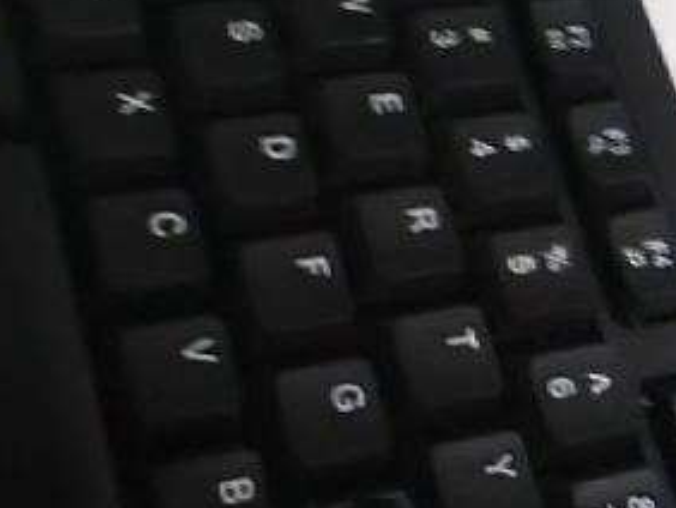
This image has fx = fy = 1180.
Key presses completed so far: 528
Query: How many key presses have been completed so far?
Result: 528 key presses
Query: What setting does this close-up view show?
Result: It shows rows of black keys seen up close, turned sideways, in dim light.
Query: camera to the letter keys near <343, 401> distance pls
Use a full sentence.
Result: Measured from the camera, the letter keys near <343, 401> is 162 mm away.
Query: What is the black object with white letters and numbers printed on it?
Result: a computer keyboard
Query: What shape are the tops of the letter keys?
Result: roughly square
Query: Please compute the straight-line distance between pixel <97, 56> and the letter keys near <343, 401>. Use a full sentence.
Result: Measured in 3D, the distance from pixel <97, 56> to the letter keys near <343, 401> is 61 mm.
